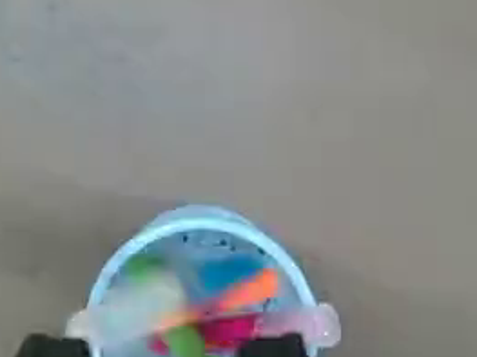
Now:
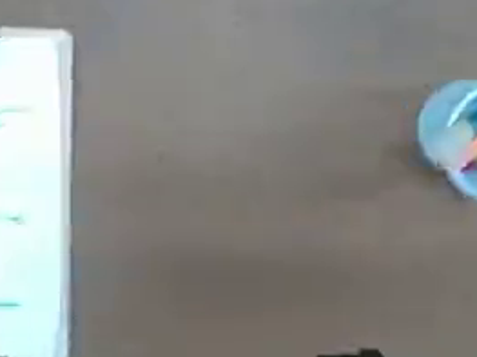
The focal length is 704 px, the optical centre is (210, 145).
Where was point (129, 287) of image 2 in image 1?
out of view
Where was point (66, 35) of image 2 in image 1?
out of view
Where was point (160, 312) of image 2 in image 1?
out of view
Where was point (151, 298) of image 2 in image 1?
out of view
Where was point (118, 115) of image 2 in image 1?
out of view
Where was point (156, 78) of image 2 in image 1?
out of view
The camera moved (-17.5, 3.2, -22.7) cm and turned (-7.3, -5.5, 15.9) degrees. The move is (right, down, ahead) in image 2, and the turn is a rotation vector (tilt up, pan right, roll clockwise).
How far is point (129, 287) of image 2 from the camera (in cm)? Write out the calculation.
In image 1: out of view, so can't triangulate
Depth ~ 62.9 cm
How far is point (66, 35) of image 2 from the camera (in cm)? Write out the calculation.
In image 1: out of view, so can't triangulate
Depth ~ 59.6 cm
